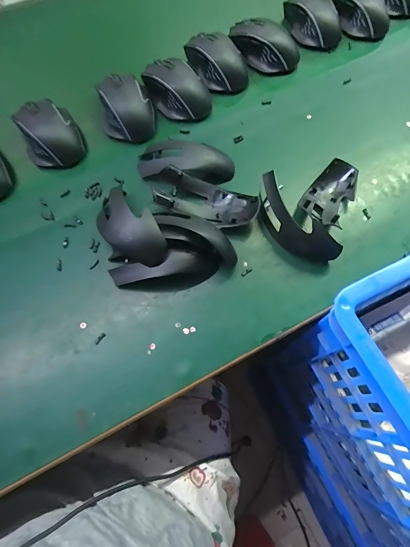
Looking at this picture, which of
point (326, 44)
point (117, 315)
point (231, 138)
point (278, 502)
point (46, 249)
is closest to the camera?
point (117, 315)

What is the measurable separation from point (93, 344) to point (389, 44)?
61.5 centimetres

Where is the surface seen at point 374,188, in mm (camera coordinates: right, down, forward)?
(210, -105, 408)

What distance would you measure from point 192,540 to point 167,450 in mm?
104

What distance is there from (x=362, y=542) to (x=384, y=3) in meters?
0.885

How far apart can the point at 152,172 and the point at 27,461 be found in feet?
1.064

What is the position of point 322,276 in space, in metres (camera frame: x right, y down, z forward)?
(0.131, 0.003, 0.368)

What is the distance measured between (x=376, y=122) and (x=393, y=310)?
25.6cm

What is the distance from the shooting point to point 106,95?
16.95 inches

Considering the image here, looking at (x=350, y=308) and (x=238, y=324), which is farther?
(x=238, y=324)

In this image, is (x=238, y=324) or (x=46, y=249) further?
(x=46, y=249)

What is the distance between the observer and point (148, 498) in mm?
387

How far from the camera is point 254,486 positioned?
3.057ft

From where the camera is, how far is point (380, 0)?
0.513 meters

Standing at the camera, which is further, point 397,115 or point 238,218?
point 397,115

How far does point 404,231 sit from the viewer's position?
39.2cm

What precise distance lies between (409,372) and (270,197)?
275 millimetres

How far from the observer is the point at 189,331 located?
1.127 ft

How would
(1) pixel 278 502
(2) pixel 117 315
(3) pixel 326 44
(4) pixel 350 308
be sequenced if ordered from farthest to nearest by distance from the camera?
(1) pixel 278 502 > (3) pixel 326 44 > (2) pixel 117 315 > (4) pixel 350 308

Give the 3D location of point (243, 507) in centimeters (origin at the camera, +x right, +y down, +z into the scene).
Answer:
(10.6, 64.9, 91.4)

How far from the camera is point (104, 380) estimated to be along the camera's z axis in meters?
0.325

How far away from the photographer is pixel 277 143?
0.434 meters

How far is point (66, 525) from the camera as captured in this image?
1.137ft
